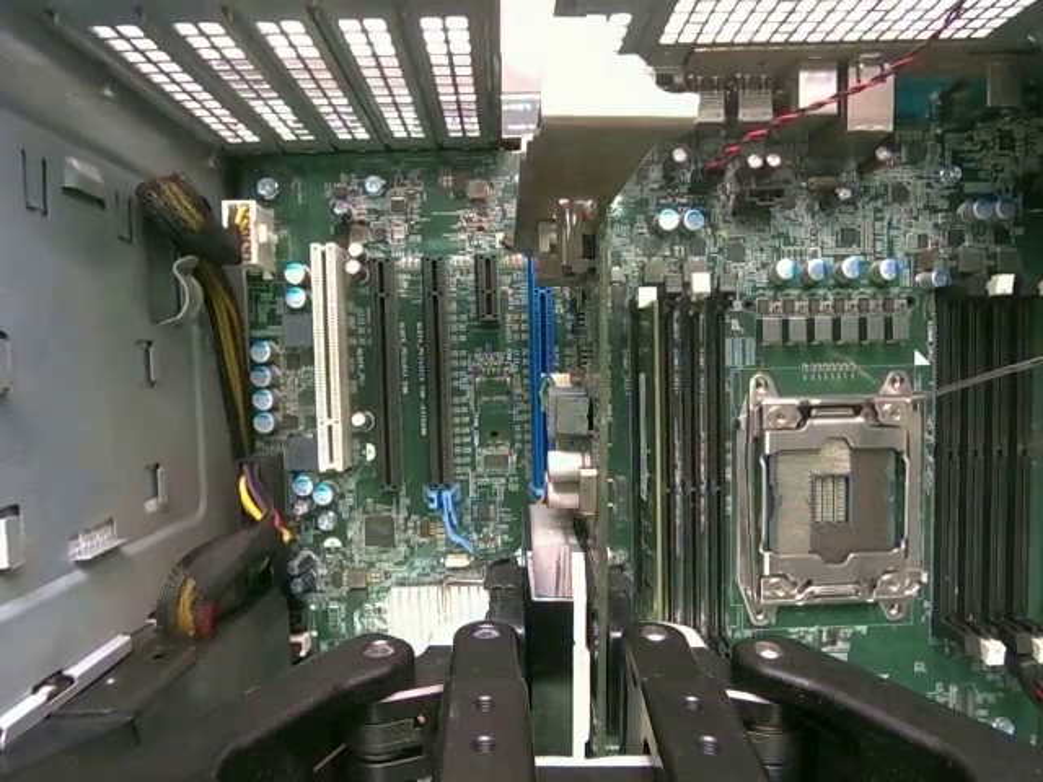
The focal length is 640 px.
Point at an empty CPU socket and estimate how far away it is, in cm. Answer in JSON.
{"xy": [831, 487], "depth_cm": 25.8}
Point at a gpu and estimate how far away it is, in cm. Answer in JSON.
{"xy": [554, 608], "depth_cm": 12.5}
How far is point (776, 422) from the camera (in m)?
0.252
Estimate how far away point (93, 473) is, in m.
0.168
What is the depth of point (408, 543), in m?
0.257
